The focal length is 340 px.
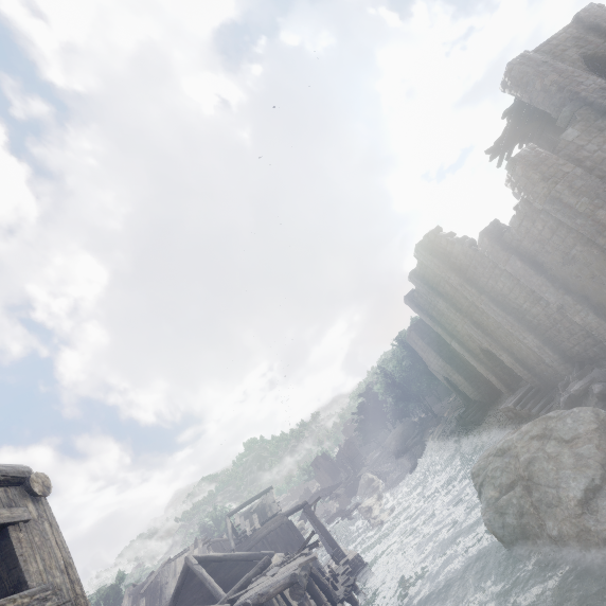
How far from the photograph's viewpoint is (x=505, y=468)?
13879 millimetres

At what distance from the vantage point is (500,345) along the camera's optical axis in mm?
24115

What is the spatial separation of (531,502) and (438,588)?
7803 millimetres

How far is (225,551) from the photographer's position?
151 feet

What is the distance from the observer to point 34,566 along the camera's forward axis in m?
4.71

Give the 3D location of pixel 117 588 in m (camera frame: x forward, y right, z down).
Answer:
(41.33, -22.06, 34.08)

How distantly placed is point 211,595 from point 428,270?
83.5ft

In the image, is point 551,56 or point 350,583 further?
point 350,583

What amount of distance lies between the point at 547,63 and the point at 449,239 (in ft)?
31.0

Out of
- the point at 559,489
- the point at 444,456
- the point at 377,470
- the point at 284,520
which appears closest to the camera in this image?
the point at 559,489

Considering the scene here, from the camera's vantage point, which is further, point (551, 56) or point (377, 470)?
point (377, 470)

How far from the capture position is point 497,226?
58.7ft

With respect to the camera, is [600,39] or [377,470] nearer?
[600,39]

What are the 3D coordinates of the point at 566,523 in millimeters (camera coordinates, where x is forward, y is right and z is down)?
(10596, 8507, 7127)

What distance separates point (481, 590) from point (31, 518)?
1627cm

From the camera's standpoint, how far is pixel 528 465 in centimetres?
1254

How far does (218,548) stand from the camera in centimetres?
4593

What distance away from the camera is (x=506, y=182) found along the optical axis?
565 inches

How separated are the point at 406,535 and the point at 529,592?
55.1 ft

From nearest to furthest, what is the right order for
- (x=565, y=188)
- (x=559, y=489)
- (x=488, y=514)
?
(x=559, y=489), (x=565, y=188), (x=488, y=514)

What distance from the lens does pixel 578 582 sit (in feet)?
33.1

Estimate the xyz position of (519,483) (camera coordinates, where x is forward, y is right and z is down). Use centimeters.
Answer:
(1283, 844, 702)

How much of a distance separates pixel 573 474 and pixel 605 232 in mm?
8678
